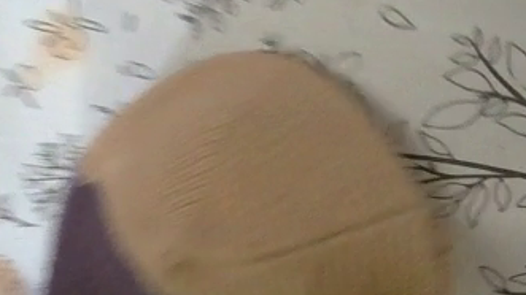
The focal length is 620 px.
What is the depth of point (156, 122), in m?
0.118
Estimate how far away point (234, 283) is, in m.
0.112
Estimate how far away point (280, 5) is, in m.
0.108
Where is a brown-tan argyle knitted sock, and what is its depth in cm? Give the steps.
Location: (251, 240)
Opposite edges: (80, 167), (449, 292)
Size in the image = sqrt((449 - 80)^2 + (292 - 167)^2) = 390 px
Physical size ≈ 7.5 cm
Distance from the camera = focal length * physical size / size in the image = 620 * 7.5 / 390 = 11.9 cm
